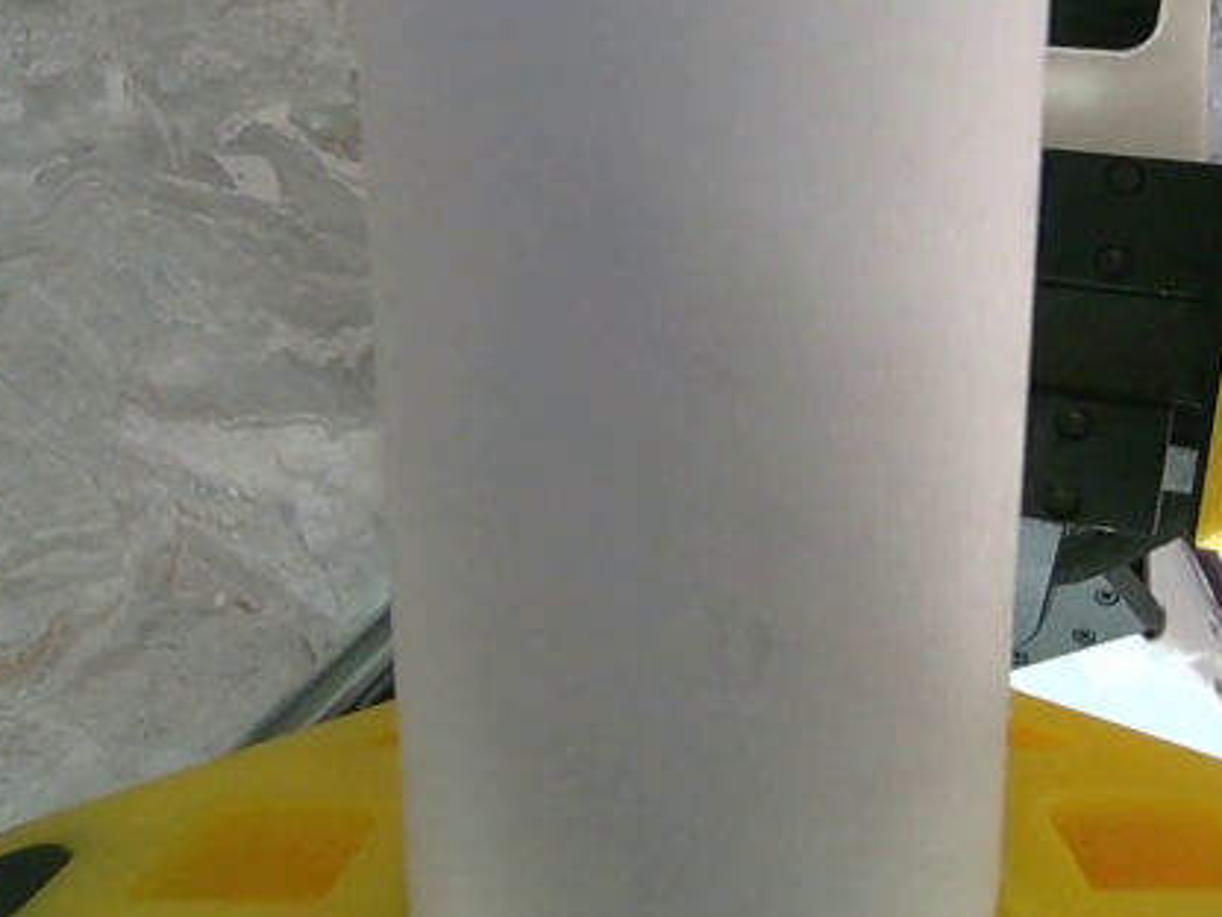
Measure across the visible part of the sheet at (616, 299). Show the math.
Physical span ≈ 2.9 cm
Edge pixels: (377, 299), (1032, 299)
Span in the image = 1032 - 377 = 655 px
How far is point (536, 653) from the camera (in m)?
0.048
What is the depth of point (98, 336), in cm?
40.6
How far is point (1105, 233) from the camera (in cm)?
20.6
